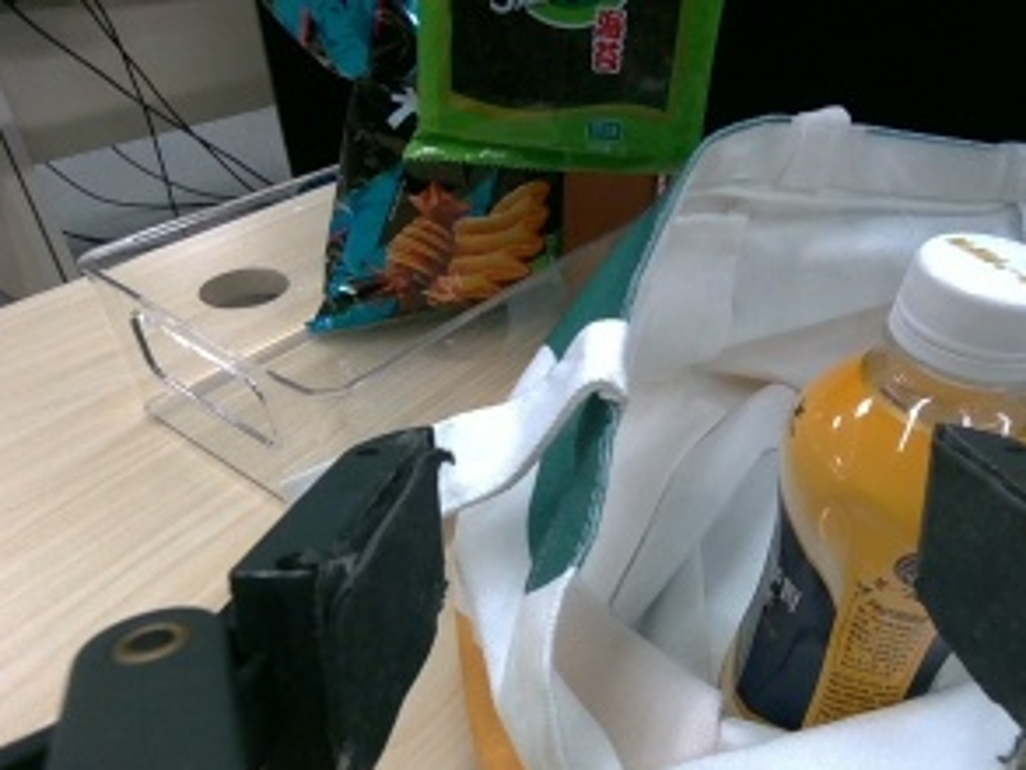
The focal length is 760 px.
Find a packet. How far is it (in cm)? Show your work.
Location: (565, 82)
Edge pixels: (418, 85), (709, 85)
Span in the image = 709 - 418 = 291 px
Actual span ≈ 11.6 cm
Depth = focal length × actual span / span in the image = 760 × 11.6 / 291 = 30.3 cm
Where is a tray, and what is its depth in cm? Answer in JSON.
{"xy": [274, 393], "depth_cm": 25.4}
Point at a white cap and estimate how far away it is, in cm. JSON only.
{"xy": [985, 292], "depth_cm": 13.3}
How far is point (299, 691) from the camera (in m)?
0.066
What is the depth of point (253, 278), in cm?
45.4
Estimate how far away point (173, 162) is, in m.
1.747
